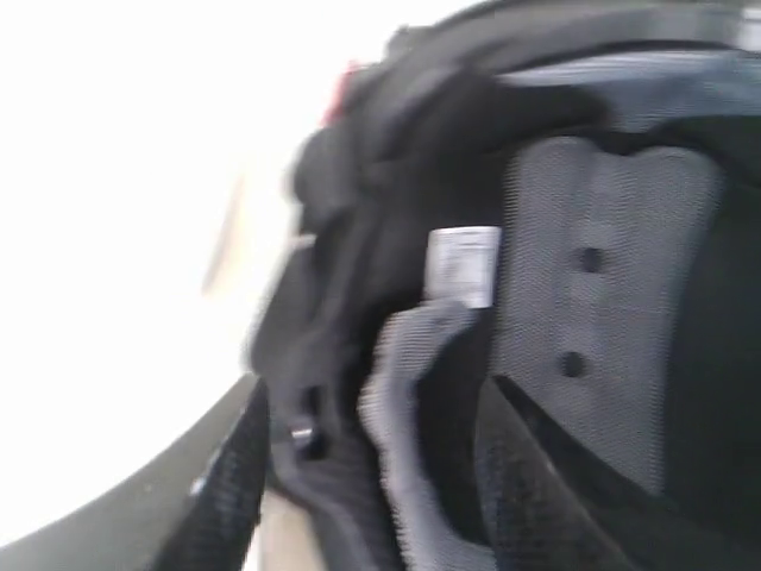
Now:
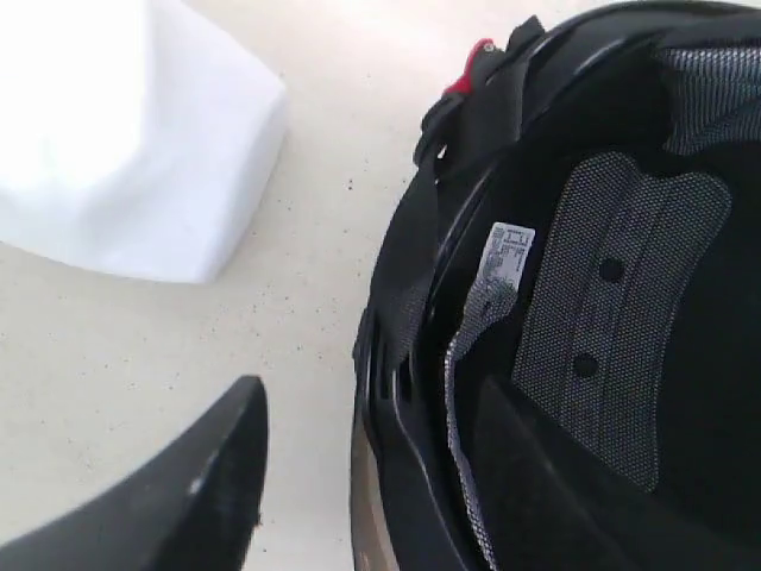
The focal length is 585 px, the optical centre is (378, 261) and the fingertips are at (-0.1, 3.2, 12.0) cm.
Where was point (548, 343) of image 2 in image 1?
[524, 343]
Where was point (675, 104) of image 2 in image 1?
[587, 94]
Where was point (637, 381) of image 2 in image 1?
[636, 376]
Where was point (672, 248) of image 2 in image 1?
[655, 230]
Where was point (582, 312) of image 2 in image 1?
[558, 307]
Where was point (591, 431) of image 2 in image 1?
[581, 434]
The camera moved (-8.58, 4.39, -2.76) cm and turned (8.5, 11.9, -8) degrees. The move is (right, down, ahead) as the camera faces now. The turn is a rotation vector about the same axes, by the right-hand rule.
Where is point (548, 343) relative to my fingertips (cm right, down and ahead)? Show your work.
In image 1: (524, 343)
Lens distortion: small
With the camera's turn undone = (524, 343) rotated by (-8.5, -11.9, 8) degrees = (384, 442)
Shift in x = 384 − 548 = -164 px
Pixels from centre = 384 − 378 = 6 px
Depth = (focal length × move right − pixels from centre × move ahead) ÷ shift = (585 × (-8.58) − 6 × (-2.76)) ÷ (-164) = (-5019.3 − (-16.56)) ÷ (-164) = -5002.74 ÷ (-164) = 30.5 cm
Right of the camera = (x − centre x) × depth ÷ focal length = (548 − 378) × 30.5 ÷ 585 = 8.9 cm
Down from the camera = (y − centre y) × depth ÷ focal length = (343 − 261) × 30.5 ÷ 585 = 4.3 cm
Offset = (right, down, depth) − fingertips = (8.9, 4.3, 30.5) − (-0.1, 3.2, 12.0) = (9.0, 1.1, 18.5) cm
If I closed now, would that point be between the fingertips? no
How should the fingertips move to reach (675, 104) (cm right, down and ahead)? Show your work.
In image 1: (587, 94)
Lens distortion: small
With the camera's turn undone = (587, 94) rotated by (-8.5, -11.9, 8) degrees = (468, 211)
Shift in x = 468 − 675 = -207 px
Pixels from centre = 468 − 378 = 90 px
Depth = (focal length × move right − pixels from centre × move ahead) ÷ shift = (585 × (-8.58) − 90 × (-2.76)) ÷ (-207) = (-5019.3 − (-248.4)) ÷ (-207) = -4770.9 ÷ (-207) = 23.0 cm
Right of the camera ≈ 11.5 cm
Down from the camera ≈ -6.1 cm
Offset = (right, down, depth) − fingertips = (11.5, -6.1, 23.0) − (-0.1, 3.2, 12.0) = (11.6, -9.3, 11.0) cm
If I closed now, would that point be between the fingertips? no
